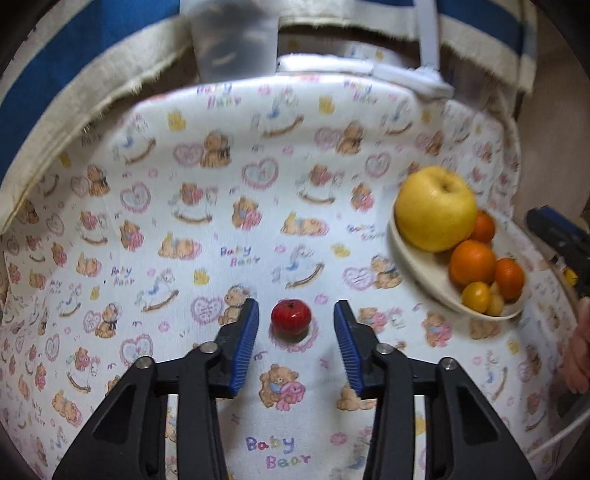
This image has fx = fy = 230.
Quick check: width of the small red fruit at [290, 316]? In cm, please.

2.7 cm

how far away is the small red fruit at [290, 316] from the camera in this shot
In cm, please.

14.5 cm

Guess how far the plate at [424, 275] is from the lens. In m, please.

0.163 m

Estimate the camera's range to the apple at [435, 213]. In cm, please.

16.5 cm

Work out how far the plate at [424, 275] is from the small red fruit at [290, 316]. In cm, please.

11.3 cm

